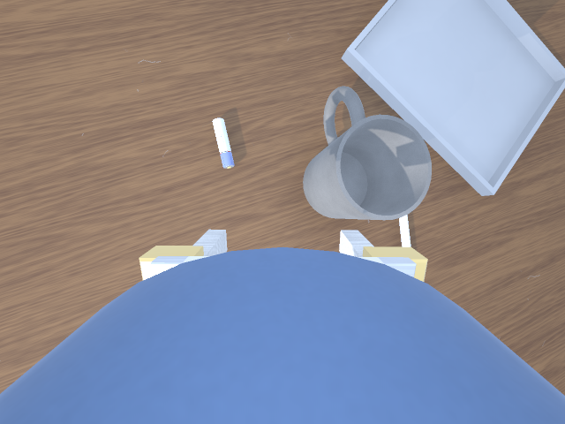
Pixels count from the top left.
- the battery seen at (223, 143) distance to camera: 0.202 meters
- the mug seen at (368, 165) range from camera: 0.222 meters
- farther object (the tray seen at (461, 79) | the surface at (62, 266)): the tray seen at (461, 79)
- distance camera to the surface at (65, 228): 0.189 meters
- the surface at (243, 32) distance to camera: 0.217 meters
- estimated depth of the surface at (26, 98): 0.185 meters
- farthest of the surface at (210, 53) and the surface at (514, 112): the surface at (514, 112)
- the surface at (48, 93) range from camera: 0.188 meters
